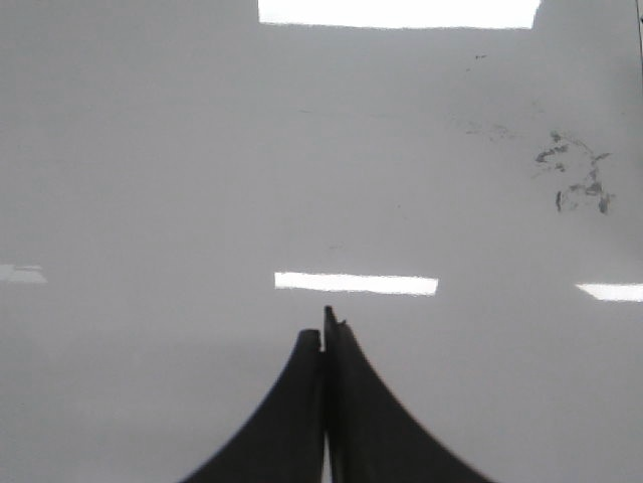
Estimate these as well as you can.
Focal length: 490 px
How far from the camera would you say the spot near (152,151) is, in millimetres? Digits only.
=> 349
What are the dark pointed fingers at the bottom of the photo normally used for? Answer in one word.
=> Grasping
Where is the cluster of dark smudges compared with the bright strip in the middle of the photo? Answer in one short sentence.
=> The dark smudges are above and to the right of the middle bright strip.
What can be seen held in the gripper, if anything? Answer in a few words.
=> Nothing visible
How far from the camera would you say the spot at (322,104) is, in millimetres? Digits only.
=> 357
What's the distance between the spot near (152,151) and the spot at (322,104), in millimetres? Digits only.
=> 125
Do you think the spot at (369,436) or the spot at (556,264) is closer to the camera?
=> spot at (369,436)
